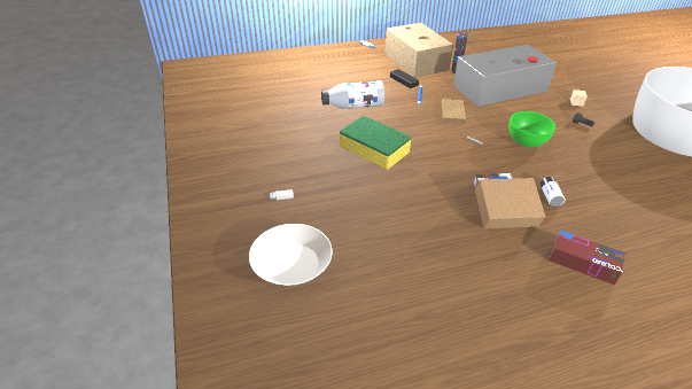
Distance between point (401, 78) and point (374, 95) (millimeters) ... 140 millimetres
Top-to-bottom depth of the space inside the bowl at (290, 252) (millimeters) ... 24 millimetres
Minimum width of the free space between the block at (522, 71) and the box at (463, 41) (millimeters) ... 42 millimetres
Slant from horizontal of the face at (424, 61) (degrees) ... 90 deg
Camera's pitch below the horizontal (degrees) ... 41 deg
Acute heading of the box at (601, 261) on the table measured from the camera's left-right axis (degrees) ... 30 deg
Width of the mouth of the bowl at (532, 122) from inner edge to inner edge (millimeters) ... 81 millimetres
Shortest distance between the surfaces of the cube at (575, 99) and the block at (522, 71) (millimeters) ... 54 millimetres
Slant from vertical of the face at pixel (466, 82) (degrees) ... 0 deg
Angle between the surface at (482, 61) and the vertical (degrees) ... 90 deg
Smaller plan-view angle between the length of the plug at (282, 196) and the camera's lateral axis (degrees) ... 11 deg
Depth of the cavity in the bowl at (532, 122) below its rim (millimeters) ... 34 millimetres
